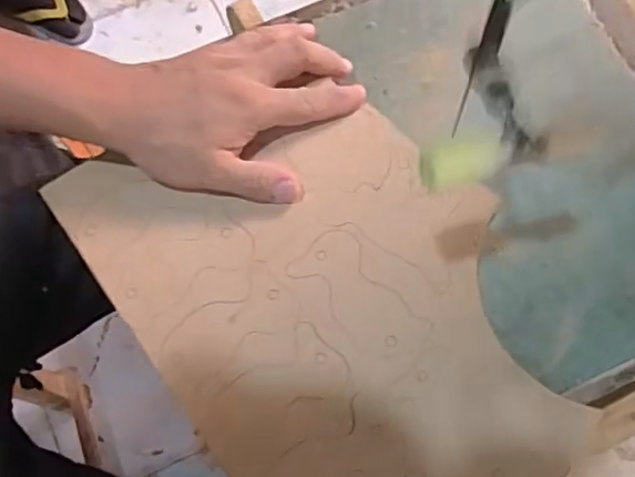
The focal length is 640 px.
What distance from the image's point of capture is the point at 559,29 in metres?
0.518

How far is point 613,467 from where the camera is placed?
3.265 ft

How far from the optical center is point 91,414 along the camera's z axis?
1.067 m

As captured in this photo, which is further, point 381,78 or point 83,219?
point 381,78

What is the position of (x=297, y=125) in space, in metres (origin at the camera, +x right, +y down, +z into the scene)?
(-0.013, -0.075, 0.454)

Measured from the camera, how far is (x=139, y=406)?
1082 millimetres

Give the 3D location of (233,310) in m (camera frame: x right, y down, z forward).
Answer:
(-0.055, 0.048, 0.412)

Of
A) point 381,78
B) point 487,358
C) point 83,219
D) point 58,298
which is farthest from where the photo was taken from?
point 58,298

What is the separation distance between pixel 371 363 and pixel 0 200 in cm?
34.2

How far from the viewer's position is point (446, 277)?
0.419m

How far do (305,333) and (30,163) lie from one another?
30.5 centimetres

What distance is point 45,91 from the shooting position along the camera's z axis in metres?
0.407

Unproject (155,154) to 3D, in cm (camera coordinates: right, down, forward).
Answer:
(-10.4, -5.2, 42.5)

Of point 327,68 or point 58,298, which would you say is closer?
point 327,68

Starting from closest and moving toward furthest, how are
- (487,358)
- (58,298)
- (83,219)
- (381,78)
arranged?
1. (487,358)
2. (83,219)
3. (381,78)
4. (58,298)

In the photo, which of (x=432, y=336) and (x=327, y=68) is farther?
(x=327, y=68)

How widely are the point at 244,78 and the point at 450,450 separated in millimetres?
272

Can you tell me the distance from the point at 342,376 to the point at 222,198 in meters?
0.148

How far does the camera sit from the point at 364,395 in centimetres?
38.6

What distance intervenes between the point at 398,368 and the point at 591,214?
0.181 m

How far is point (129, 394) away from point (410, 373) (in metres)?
0.823

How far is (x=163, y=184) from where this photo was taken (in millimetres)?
441

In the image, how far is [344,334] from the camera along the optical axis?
40.3cm
